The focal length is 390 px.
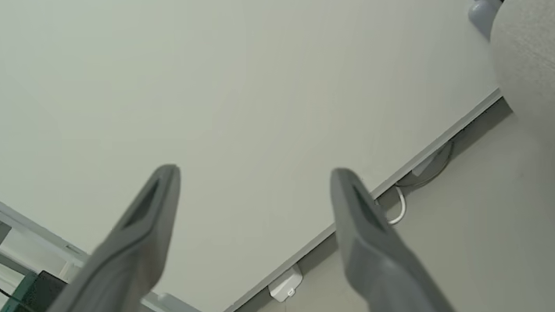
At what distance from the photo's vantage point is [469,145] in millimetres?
835

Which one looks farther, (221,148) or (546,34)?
(221,148)

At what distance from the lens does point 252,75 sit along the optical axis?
72.3 cm

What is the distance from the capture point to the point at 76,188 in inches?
32.94

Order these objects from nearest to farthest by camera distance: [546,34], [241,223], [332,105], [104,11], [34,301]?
[546,34]
[104,11]
[332,105]
[241,223]
[34,301]

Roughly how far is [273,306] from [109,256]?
102.5cm

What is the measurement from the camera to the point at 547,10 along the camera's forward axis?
351 millimetres

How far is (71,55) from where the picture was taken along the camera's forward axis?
694 mm

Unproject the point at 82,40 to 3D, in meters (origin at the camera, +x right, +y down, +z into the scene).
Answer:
(-0.357, -0.212, 0.681)

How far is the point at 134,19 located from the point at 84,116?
0.745 ft

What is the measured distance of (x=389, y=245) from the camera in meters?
0.078

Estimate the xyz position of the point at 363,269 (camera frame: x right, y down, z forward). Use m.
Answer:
(0.018, 0.024, 0.080)

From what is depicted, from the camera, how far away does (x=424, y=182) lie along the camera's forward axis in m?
0.868

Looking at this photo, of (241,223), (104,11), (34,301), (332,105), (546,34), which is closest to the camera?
(546,34)

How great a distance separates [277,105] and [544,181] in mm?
480

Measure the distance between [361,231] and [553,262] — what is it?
631 millimetres

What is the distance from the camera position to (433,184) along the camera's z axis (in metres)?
0.848

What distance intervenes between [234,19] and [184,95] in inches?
6.86

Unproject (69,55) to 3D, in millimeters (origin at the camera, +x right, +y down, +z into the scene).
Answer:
(-390, -188, 694)

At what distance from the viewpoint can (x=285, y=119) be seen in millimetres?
768

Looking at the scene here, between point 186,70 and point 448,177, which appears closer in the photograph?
point 186,70

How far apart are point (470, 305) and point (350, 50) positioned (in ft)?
1.554

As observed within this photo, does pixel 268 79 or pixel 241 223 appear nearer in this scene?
pixel 268 79
